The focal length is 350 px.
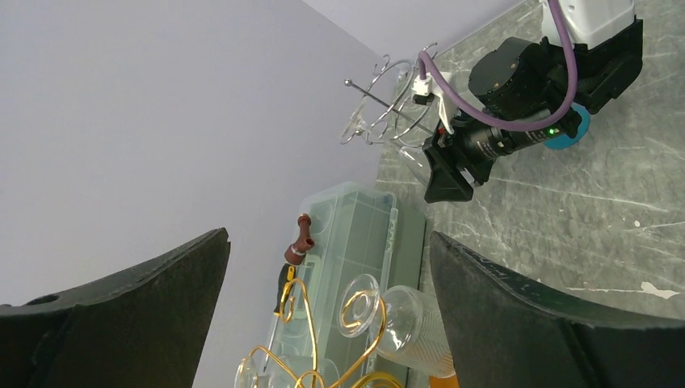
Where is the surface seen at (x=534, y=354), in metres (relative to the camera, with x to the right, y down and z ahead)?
(0.038, 0.031, 0.068)

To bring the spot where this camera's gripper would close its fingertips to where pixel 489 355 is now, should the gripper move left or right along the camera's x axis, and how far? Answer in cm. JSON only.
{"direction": "right", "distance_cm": 4.4}

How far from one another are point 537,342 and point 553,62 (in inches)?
14.26

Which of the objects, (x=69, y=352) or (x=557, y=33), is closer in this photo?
(x=69, y=352)

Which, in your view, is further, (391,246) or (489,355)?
(391,246)

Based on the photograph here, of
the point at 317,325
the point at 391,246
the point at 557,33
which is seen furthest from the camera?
the point at 391,246

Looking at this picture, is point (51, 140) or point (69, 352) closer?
point (69, 352)

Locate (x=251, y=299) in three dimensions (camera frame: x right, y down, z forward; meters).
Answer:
(-0.186, 0.213, 0.720)

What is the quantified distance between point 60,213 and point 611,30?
2.577 ft

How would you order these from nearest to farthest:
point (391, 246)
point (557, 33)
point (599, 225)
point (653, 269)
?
1. point (557, 33)
2. point (653, 269)
3. point (599, 225)
4. point (391, 246)

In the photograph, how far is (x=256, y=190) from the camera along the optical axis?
76.4 cm

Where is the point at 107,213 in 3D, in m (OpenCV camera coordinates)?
(-0.414, 0.031, 0.609)

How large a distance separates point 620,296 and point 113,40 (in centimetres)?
91.2

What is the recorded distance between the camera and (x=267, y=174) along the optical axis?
78.4 cm

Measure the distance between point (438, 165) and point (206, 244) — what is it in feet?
1.230

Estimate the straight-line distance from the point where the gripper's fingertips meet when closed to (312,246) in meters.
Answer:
0.495

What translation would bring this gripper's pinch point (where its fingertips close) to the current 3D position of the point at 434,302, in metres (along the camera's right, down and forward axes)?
(0.093, 0.081, 0.173)

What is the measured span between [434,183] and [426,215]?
27.3 cm

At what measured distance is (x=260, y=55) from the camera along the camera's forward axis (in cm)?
82.3

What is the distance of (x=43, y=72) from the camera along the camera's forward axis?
0.592 m

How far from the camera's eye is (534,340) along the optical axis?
6.8cm

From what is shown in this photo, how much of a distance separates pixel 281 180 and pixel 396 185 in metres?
0.286

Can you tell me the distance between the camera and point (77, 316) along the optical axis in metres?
0.065

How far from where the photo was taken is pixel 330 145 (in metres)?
0.893

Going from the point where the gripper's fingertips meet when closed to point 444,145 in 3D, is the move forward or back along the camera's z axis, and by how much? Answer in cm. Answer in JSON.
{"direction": "forward", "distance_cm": 28.0}

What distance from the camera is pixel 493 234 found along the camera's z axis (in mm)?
600

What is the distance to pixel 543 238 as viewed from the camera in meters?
0.526
